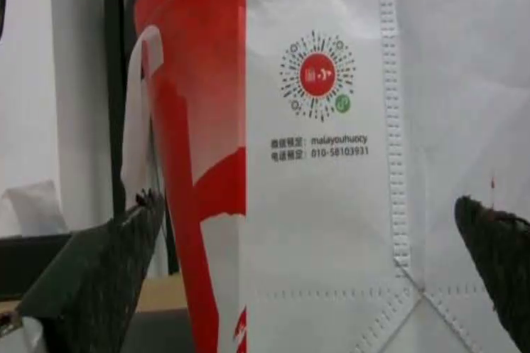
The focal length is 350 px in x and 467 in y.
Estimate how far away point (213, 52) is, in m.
0.220
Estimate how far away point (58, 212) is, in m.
0.742
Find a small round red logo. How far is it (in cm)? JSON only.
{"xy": [317, 72], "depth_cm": 20.9}
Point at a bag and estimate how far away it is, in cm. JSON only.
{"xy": [338, 92], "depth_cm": 20.8}
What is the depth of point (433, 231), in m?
0.202
